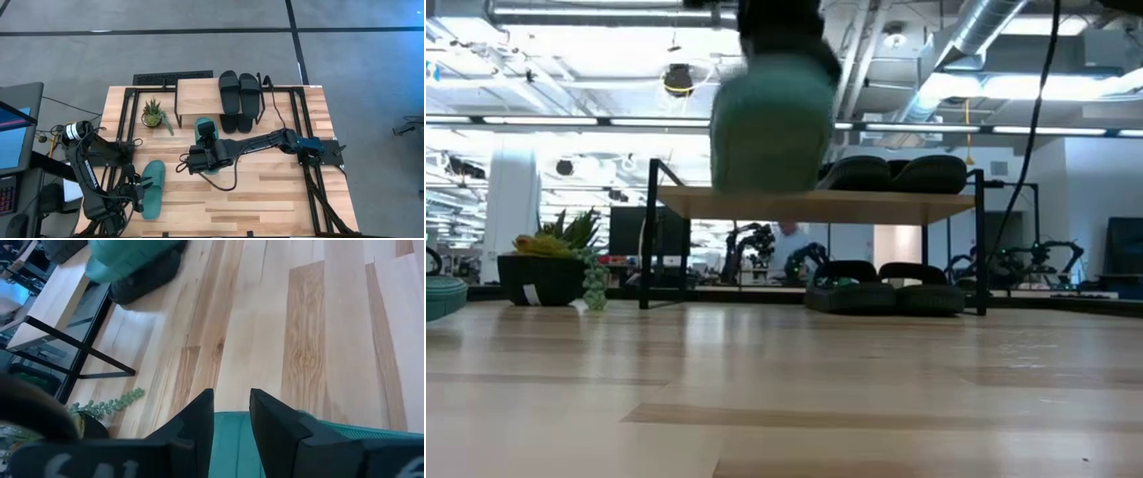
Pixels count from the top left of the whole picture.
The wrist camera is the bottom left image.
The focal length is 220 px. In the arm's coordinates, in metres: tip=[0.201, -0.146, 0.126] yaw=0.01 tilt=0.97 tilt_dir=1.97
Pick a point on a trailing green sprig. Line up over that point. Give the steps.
Trailing green sprig: at (109, 406)
Spot straight below the gripper: (292, 441)
Gap right in the image ≈ -0.294 m
Gap up in the image ≈ 0.080 m
Image right, in the arm's axes = (cos(yaw), sin(yaw)) = (cos(0.01), sin(0.01)) = (1.000, 0.010)
Image up, in the arm's axes = (-sin(yaw), cos(yaw)) = (-0.010, 1.000)
Move = gap right × image right + gap up × image up = -0.294 × (1.000, 0.010) + 0.080 × (-0.010, 1.000) = (-0.295, 0.077) m
Target = tip + move = (0.201, -0.146) + (-0.295, 0.077) = (-0.094, -0.069) m
Distance to move = √((-0.295)² + 0.077²) = 0.305 m
Lined up before the move (within 0.02 m)? 0.305 ≥ 0.02, so no
